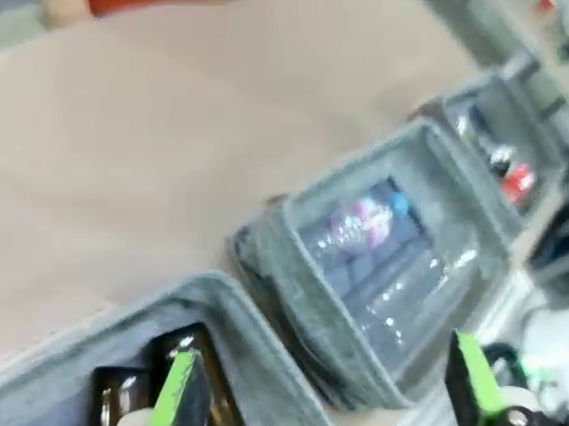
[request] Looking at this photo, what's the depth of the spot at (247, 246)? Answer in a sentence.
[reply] It's roughly 42.1 cm from the lens.
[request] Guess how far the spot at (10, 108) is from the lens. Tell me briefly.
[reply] Around 39.4 cm.
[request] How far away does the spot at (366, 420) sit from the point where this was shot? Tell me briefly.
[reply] Maybe 43.4 cm.
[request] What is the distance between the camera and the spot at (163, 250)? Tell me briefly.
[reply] 40.9 cm from the camera.
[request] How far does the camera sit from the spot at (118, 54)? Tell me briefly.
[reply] Roughly 48.0 cm from the viewpoint.
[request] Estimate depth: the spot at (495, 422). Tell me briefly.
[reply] Close to 8.4 cm.
